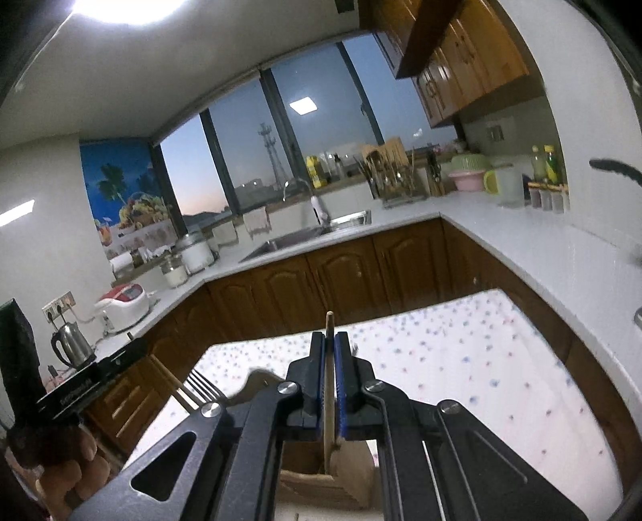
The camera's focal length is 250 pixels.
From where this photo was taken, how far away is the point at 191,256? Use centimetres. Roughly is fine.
162
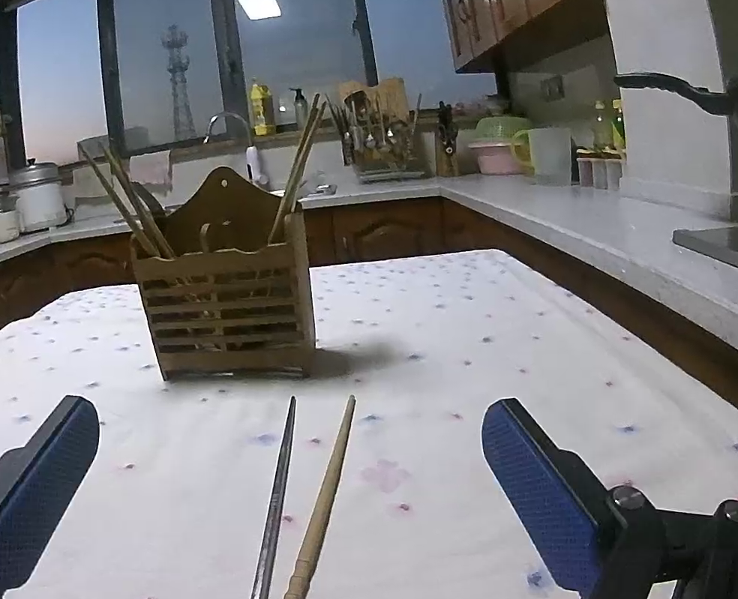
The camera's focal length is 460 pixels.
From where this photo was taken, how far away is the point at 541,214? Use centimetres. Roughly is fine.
74
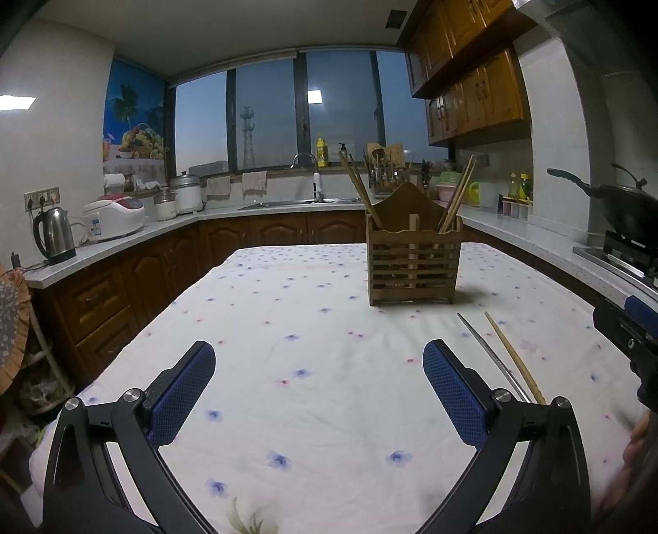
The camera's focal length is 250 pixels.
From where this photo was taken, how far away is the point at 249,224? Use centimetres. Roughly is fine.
146
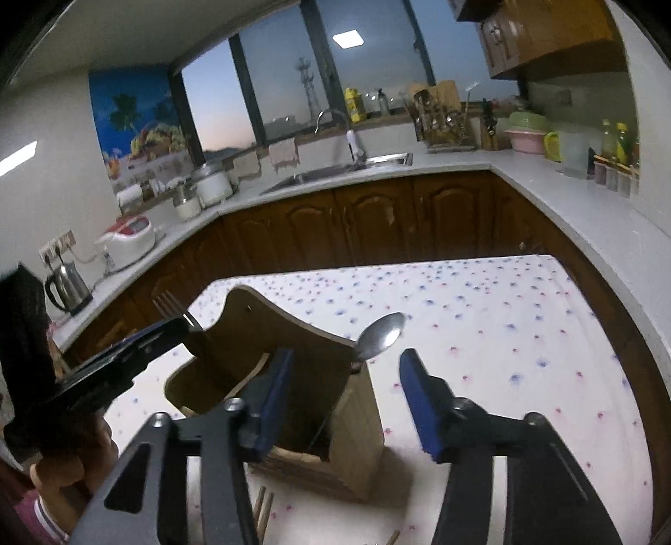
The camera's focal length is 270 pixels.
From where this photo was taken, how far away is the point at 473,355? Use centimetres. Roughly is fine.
27
